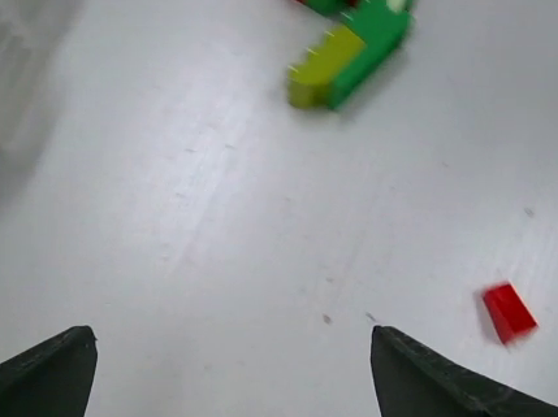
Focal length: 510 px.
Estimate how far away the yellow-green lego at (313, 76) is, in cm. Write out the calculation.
Actual size ~ 5.4 cm
Edges: (295, 105), (346, 27)
Size in the image = sqrt((346 - 295)**2 + (105 - 27)**2) = 93 px
Distance from the camera = focal length * actual size / size in the image = 510 * 5.4 / 93 = 29.6 cm
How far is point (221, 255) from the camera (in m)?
0.321
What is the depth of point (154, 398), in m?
0.312
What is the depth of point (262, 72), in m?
0.335
